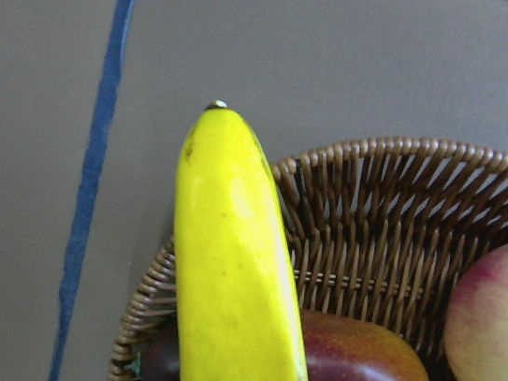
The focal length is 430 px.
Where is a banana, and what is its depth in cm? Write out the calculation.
Location: (244, 378)
Edges: (177, 284), (292, 272)
Size in the image = sqrt((292 - 177)^2 + (284 - 272)^2) = 116 px
Actual size: about 3.3 cm
Depth = focal length * actual size / size in the image = 430 * 3.3 / 116 = 12.2 cm
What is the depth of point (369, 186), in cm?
18.2
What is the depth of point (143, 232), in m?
0.219
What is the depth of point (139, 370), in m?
0.170
